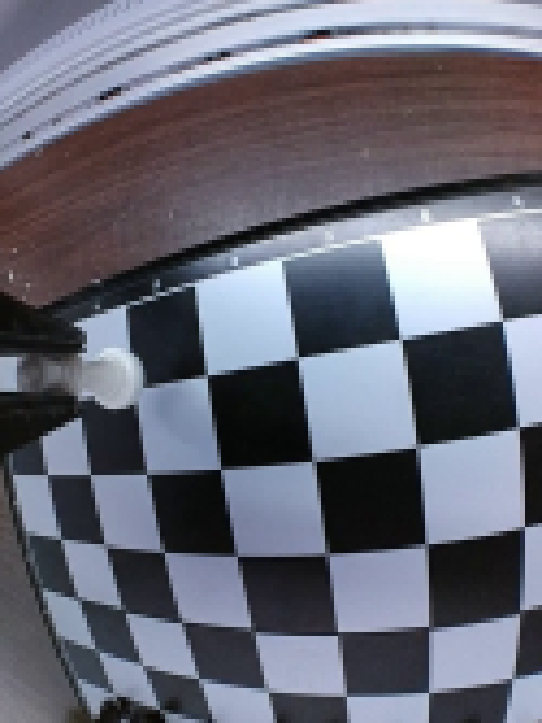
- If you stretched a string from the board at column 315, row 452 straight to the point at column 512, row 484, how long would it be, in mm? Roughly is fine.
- approx. 61 millimeters
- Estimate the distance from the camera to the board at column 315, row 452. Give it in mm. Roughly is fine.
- approx. 114 millimeters
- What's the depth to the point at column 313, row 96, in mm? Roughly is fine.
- approx. 134 millimeters
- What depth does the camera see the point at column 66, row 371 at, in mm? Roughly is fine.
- approx. 83 millimeters
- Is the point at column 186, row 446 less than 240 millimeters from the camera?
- yes
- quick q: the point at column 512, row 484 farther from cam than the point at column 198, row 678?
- no
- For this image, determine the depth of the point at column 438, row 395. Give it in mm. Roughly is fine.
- approx. 103 millimeters
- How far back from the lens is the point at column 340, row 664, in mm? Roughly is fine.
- approx. 108 millimeters
